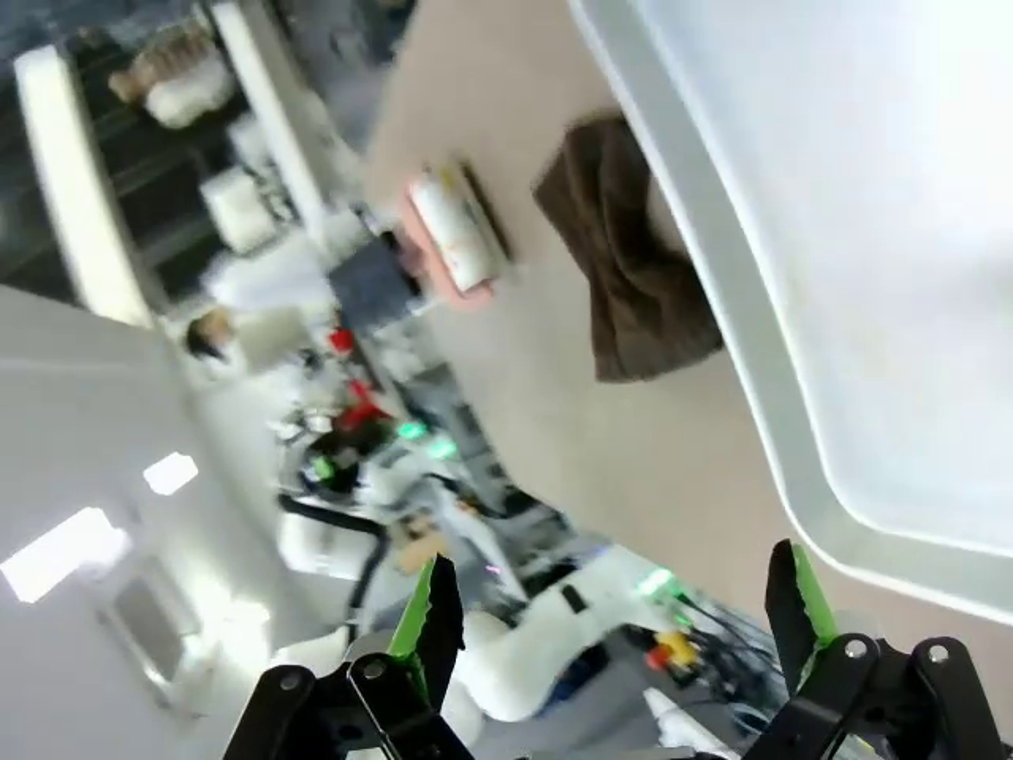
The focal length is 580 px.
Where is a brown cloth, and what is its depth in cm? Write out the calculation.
Location: (652, 317)
Endpoints: (578, 123), (664, 372)
Apparent size = √((664 - 578)² + (372 - 123)²) = 263 px
Physical size ≈ 16.0 cm
Distance = focal length · physical size / apparent size = 580 · 16.0 / 263 = 35.3 cm
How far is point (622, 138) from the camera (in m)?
0.297
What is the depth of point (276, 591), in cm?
476.0
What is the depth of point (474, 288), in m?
0.530
